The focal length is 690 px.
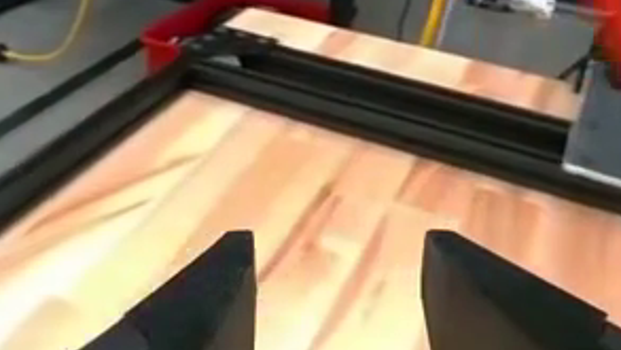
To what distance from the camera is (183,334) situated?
70 mm

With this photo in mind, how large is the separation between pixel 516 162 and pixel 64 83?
1.887 meters

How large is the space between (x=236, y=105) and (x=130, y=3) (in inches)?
93.66

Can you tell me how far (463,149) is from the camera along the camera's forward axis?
476 mm

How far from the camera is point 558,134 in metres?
0.496

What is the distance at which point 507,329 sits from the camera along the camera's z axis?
0.075 metres

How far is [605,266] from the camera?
0.409m

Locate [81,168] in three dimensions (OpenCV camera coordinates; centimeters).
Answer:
(-14.9, -0.4, 43.6)

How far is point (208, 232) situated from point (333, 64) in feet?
0.705

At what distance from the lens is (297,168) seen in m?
0.462

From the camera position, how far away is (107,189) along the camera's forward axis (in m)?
0.420

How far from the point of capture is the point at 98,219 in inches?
15.63

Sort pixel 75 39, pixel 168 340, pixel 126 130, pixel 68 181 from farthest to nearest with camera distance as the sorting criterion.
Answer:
pixel 75 39 → pixel 126 130 → pixel 68 181 → pixel 168 340

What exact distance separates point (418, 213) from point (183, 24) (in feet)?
6.069

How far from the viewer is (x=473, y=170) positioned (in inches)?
18.78

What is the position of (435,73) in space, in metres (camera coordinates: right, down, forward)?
(0.105, -0.087, 0.591)

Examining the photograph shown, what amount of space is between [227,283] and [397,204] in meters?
0.362

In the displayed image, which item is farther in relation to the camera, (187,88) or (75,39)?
(75,39)

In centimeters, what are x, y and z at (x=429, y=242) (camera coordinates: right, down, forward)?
(1.7, 1.0, 10.1)

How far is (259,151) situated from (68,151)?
0.127 m

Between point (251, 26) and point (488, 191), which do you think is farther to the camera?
point (251, 26)

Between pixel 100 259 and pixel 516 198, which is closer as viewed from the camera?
pixel 100 259

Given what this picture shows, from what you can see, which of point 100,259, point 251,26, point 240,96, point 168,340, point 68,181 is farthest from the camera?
point 251,26
